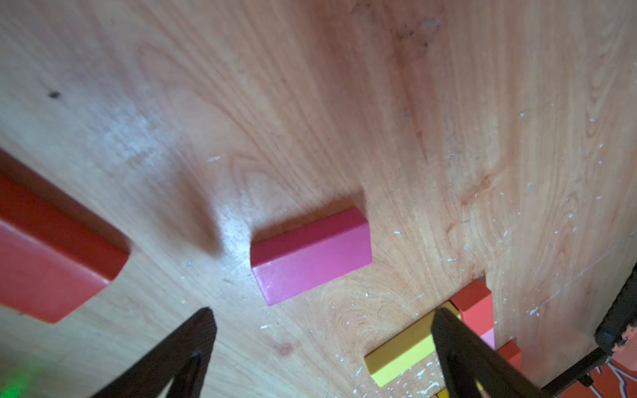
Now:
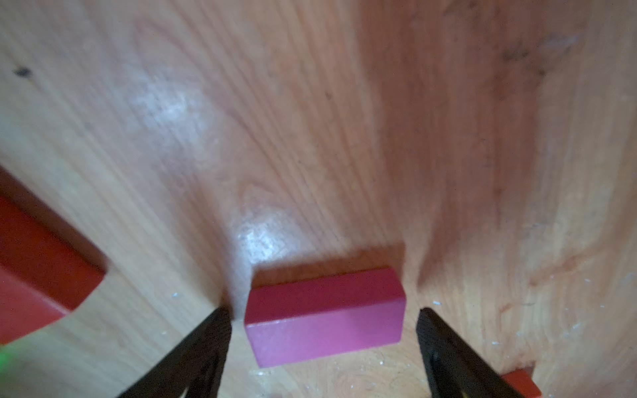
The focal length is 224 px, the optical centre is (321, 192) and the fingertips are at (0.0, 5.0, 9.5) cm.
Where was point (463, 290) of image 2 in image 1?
[415, 217]
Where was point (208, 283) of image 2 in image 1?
[215, 247]
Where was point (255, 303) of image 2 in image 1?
[257, 253]
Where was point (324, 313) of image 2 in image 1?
[310, 246]
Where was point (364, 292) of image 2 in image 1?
[338, 227]
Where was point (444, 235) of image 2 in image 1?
[389, 174]
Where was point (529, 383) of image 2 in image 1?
[486, 291]
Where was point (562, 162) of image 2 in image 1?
[457, 105]
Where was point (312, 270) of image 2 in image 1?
[296, 221]
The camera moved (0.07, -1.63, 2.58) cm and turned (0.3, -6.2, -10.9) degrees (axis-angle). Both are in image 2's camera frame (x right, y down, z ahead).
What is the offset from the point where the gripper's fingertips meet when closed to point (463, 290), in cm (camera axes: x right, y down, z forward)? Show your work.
In image 1: (415, 217)
Lens distortion: small, but non-square pixels can throw off triangulation
Depth ≈ 10.7 cm
Right of the camera ≈ 6.8 cm
Down from the camera ≈ 4.4 cm
From the fingertips = (right, down, depth) − fingertips = (6.8, 4.4, 10.7) − (0.0, 5.0, 9.5) = (6.8, -0.6, 1.2) cm
Between the fingers? no
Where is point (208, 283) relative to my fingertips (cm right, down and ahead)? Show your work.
In image 1: (215, 247)
Lens distortion: small
With the camera's turn undone = (215, 247) rotated by (-0.3, 6.2, 10.9) degrees = (235, 228)
Parallax in y = 228 − 283 = -55 px
Pixels from centre = 228 − 192 = 36 px
Depth = (focal length × move down − pixels from centre × move ahead) / parallax = (224 × (-1.63) − 36 × 2.58) / (-55) = (-365.12 − 92.88) / (-55) = -458 / (-55) = 8.3 cm
Right of the camera ≈ -4.2 cm
Down from the camera ≈ 3.2 cm
From the fingertips = (right, down, depth) − fingertips = (-4.2, 3.2, 8.3) − (0.0, 5.0, 9.5) = (-4.2, -1.8, -1.2) cm
Between the fingers? no
